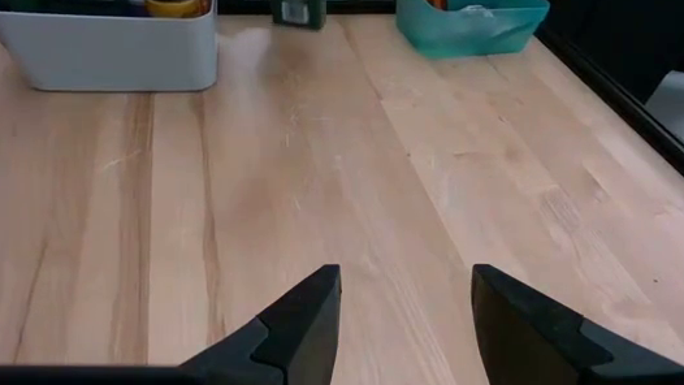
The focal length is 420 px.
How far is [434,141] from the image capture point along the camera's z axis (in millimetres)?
437

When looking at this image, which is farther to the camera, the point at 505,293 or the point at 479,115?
the point at 479,115

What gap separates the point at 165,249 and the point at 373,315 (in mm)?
163

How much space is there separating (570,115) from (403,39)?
0.241 meters

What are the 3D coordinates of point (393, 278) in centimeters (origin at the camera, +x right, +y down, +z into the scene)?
(4.0, 6.6, 31.8)

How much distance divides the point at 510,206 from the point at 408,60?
0.255m

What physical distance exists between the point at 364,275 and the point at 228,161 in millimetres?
166

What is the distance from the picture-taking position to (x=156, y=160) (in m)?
0.381

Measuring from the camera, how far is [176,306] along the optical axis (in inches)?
11.37

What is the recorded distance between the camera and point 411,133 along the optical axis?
0.442 metres

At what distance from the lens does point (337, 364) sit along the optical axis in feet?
0.886

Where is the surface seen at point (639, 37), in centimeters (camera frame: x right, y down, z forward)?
(108.8, -57.0, 147.9)

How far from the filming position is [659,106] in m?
2.204

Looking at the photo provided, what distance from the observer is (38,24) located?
37.7 centimetres

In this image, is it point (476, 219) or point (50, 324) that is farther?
point (476, 219)

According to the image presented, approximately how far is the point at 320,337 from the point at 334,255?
0.251 metres

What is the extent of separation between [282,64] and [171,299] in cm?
31.7

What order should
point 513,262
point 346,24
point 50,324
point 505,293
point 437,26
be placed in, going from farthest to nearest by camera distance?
point 346,24 > point 437,26 > point 513,262 > point 50,324 > point 505,293

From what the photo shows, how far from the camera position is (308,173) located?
38.7cm

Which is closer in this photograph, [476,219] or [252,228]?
[252,228]

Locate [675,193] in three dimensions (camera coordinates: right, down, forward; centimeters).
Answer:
(34.9, 0.0, 41.6)

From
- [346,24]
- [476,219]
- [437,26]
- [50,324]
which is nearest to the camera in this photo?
[50,324]

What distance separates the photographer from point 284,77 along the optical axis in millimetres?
490
